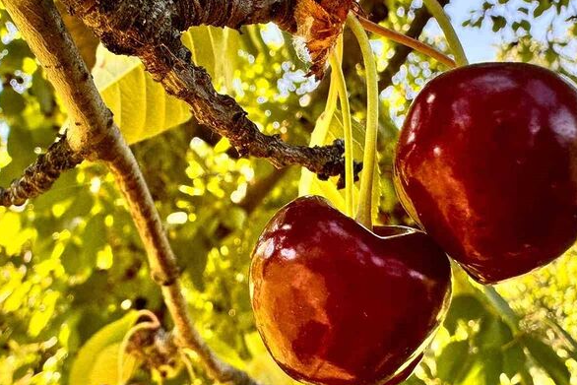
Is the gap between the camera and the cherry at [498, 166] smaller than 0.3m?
Yes.
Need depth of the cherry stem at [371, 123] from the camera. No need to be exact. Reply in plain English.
In camera coordinates, the cherry stem at [371, 123] has a depth of 0.12m.
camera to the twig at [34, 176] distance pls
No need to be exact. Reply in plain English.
Measured from the camera, the twig at [34, 176] is 0.15m away.
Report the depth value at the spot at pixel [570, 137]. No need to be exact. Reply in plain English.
Measured from the camera, the spot at pixel [570, 137] is 0.11m away.
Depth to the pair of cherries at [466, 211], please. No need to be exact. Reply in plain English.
The pair of cherries at [466, 211] sits 0.11m from the camera.
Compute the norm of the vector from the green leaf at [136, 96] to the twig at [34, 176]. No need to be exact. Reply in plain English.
As the crow flies, the green leaf at [136, 96] to the twig at [34, 176] is 0.04m.
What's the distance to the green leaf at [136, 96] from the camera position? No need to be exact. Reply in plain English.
The green leaf at [136, 96] has a depth from the camera of 0.18m.
